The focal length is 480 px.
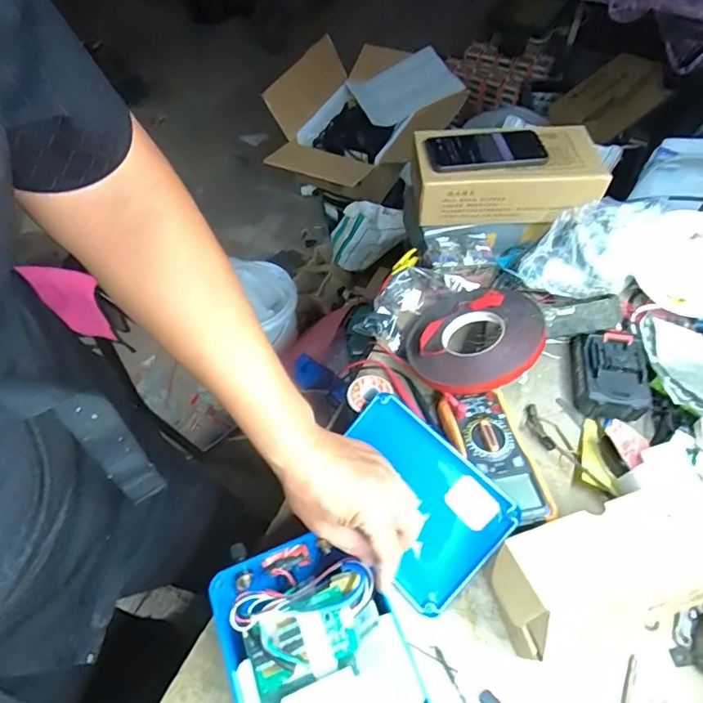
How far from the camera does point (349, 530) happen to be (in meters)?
0.425

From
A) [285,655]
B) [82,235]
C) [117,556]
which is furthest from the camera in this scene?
[117,556]

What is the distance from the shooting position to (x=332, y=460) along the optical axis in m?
0.419

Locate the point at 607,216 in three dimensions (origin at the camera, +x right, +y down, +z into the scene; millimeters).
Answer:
(341, -180, 637)

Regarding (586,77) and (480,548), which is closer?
(480,548)

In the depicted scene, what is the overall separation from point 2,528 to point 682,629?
59.0 centimetres

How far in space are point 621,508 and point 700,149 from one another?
2.930 feet

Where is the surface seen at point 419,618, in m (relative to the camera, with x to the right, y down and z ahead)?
(0.070, 0.272, 0.489)

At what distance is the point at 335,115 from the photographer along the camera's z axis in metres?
1.544

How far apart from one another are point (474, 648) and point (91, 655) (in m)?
0.363

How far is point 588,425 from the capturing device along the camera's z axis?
0.595 m

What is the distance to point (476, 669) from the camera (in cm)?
46.2

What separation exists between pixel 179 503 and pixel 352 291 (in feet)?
3.412

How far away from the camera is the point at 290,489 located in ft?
1.339

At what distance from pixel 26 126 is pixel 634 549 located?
0.526 m

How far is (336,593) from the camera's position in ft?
1.449

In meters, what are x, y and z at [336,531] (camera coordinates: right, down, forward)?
(-0.013, 0.158, 0.421)

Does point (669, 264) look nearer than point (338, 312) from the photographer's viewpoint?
Yes

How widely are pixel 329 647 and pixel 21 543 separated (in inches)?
10.26

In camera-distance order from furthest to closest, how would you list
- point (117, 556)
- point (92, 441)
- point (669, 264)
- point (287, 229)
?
point (287, 229) > point (669, 264) > point (117, 556) > point (92, 441)

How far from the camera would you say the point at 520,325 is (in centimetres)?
58.4

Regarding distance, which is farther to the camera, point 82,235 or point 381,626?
point 381,626

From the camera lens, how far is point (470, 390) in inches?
21.85
